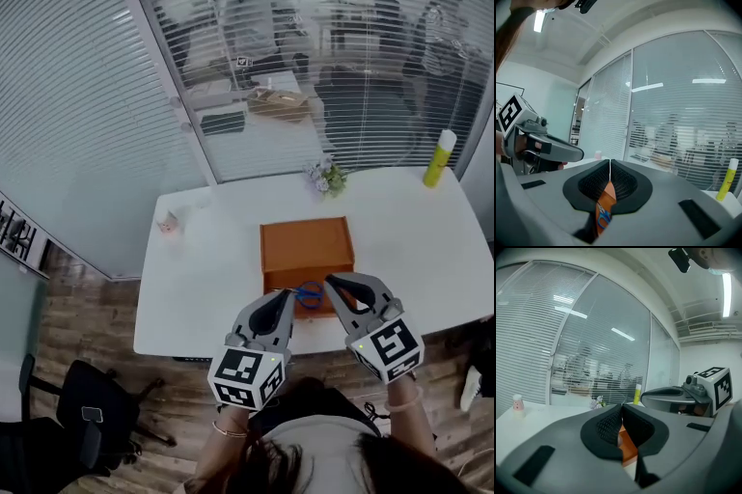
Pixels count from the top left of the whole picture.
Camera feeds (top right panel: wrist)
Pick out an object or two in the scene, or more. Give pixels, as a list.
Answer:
- blue handles (601,219)

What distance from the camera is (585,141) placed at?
113.7 cm

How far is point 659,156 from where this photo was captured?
481mm

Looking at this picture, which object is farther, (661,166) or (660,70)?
(660,70)

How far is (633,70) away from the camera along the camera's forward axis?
0.75 m

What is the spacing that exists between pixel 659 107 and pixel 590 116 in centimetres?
102.9

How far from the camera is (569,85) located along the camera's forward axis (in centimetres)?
177.8

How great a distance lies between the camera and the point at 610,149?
2.532ft

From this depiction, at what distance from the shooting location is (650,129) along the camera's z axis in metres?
0.56

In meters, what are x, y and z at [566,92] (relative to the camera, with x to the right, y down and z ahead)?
(-1.535, -0.907, 1.728)

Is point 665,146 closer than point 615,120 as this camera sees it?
Yes

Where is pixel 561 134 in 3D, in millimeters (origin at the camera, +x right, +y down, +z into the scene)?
(-1617, 340, 1688)

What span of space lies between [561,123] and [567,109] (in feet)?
1.51

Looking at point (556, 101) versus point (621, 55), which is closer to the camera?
point (621, 55)

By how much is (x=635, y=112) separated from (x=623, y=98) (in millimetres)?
224

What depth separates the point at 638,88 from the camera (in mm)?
683

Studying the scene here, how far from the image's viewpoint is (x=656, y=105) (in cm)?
55.6

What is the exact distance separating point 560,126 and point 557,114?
0.36 metres
